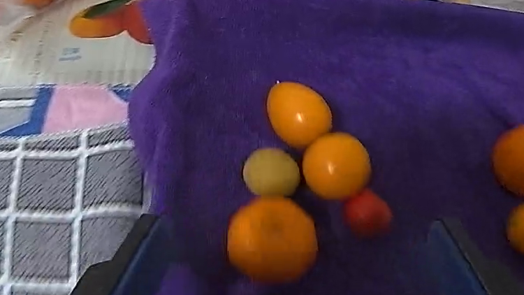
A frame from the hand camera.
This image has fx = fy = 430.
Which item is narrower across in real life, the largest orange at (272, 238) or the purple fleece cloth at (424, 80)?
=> largest orange
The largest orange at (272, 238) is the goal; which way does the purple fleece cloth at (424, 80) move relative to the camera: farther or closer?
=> closer
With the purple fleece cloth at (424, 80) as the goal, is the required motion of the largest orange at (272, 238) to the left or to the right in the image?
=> right
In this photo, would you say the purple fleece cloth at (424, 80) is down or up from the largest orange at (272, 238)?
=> up
